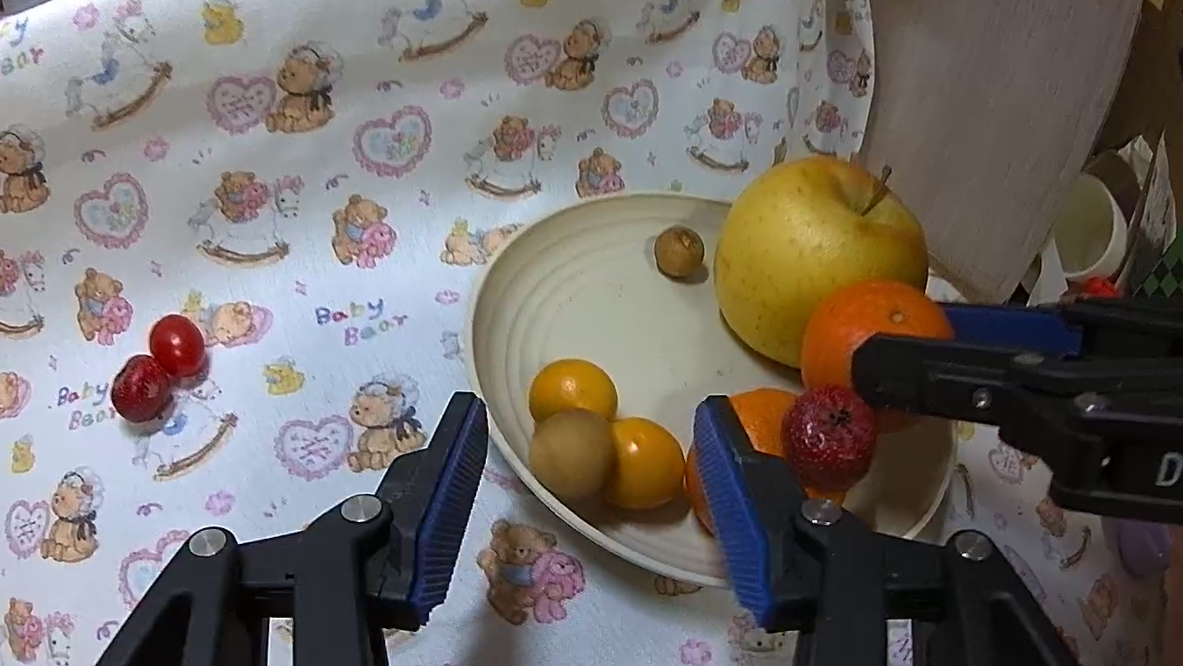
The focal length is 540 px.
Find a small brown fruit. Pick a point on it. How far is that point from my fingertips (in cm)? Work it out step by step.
Where the fingertips would meet: pixel (584, 407), depth ≈ 13.1 cm
Small brown fruit: pixel (680, 252), depth ≈ 24.4 cm
Ahead = object depth - fingertip depth = 24.4 - 13.1 = 11.3 cm
Right of the fingertips ≈ 4.4 cm
Down from the fingertips ≈ -4.2 cm
Straight-line distance = √(ahead² + right² + down²) = √(11.3² + 4.4² + (-4.2)²) = 12.8 cm
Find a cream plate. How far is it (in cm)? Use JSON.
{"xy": [588, 297], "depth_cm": 23.3}
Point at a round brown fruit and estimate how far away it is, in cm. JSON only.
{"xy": [573, 453], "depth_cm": 14.1}
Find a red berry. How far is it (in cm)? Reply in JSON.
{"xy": [829, 435], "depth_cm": 11.9}
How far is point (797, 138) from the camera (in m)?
0.366
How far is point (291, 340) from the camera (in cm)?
19.3
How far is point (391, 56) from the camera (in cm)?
20.0
